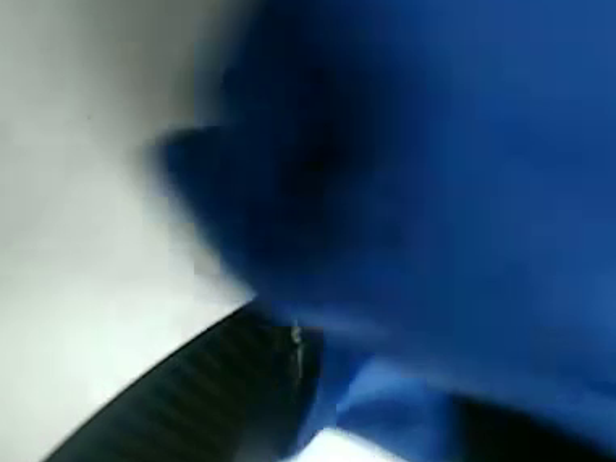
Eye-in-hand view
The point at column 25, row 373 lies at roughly 0.140 m from the camera.
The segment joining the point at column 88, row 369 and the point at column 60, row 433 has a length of 0.020 m.
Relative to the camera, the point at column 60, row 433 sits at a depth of 0.148 m.
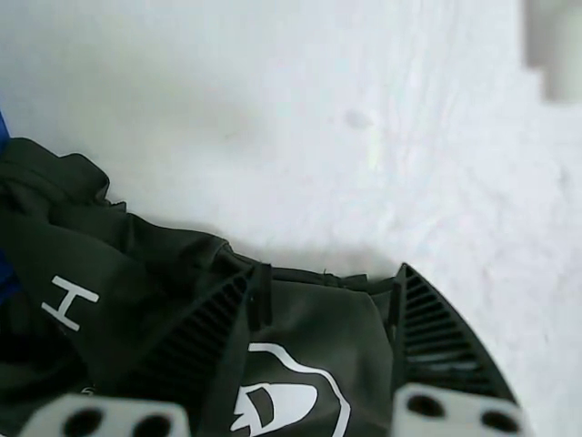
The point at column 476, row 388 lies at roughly 0.080 m from the camera.
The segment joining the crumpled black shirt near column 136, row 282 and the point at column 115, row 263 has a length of 0.015 m.
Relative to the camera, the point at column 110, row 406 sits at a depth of 0.072 m.
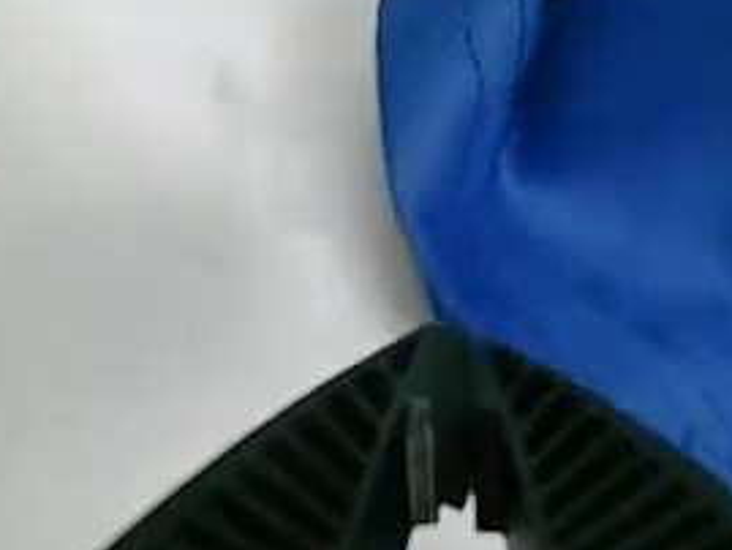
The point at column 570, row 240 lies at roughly 0.177 m from the camera.
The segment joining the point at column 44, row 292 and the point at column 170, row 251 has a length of 0.025 m.
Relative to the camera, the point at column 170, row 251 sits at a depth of 0.211 m.
